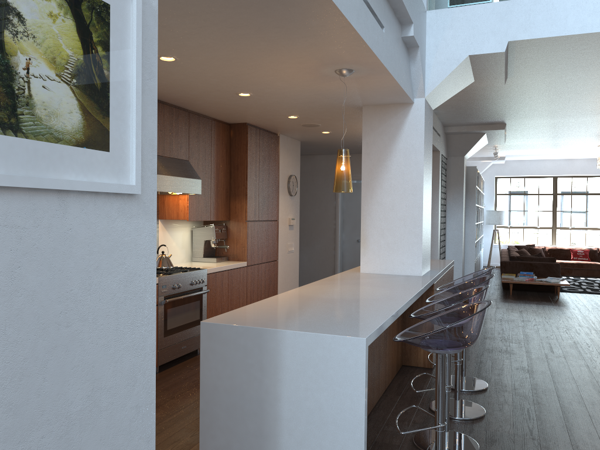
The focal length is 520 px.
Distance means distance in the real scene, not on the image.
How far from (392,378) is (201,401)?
2.20m

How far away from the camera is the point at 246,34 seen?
310 centimetres

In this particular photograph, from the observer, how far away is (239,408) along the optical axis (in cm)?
268

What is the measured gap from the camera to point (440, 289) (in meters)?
4.50

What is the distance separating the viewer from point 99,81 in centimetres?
111

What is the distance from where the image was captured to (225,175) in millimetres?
6102

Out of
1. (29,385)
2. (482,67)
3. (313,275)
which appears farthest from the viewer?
(313,275)

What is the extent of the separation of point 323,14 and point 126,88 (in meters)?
1.85

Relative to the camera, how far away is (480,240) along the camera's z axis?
13.3m

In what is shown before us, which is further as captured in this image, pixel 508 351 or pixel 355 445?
pixel 508 351

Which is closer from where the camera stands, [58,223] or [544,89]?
[58,223]

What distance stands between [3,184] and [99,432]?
0.58 meters

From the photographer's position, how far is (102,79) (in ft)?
3.65

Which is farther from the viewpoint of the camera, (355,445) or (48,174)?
(355,445)

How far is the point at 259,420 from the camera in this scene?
264 cm

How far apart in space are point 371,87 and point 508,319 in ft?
14.7

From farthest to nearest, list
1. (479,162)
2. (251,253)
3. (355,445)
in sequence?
(479,162) > (251,253) > (355,445)

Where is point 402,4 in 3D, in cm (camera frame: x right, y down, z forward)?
(75, -163, 383)

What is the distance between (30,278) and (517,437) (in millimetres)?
3330

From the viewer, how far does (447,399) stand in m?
3.24

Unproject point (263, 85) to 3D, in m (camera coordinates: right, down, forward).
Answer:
(-0.31, -1.16, 4.33)

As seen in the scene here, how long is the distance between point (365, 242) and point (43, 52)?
4326mm

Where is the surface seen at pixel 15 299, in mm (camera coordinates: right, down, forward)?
(-512, 134, 935)
